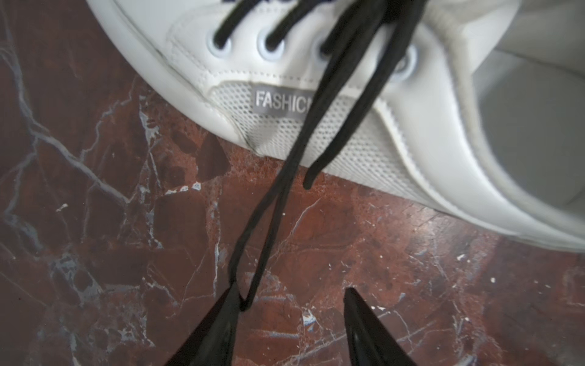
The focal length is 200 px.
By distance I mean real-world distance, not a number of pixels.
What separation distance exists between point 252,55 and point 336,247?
0.12 m

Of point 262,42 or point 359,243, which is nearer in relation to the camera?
point 262,42

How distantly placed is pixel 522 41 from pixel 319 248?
12.9 cm

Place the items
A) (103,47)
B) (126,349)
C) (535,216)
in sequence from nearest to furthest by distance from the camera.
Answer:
1. (535,216)
2. (103,47)
3. (126,349)

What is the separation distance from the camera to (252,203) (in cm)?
14.0

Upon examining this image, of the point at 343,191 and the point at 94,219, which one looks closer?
the point at 343,191

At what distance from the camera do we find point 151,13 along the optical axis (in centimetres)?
7.7

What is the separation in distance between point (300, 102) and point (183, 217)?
0.397ft

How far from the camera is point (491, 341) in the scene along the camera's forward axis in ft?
0.46

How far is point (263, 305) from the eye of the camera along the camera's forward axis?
0.15 m

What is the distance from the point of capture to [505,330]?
0.454ft

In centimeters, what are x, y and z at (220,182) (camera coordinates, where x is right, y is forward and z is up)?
(-4.8, 13.9, 0.0)

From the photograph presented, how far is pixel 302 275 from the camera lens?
0.15 meters

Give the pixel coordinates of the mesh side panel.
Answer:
(286, 132)

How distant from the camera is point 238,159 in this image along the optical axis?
0.13 meters

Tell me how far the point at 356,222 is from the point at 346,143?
0.08 m

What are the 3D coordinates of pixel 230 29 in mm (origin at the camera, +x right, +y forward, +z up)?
(-21, 70, 48)

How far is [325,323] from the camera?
15.3cm
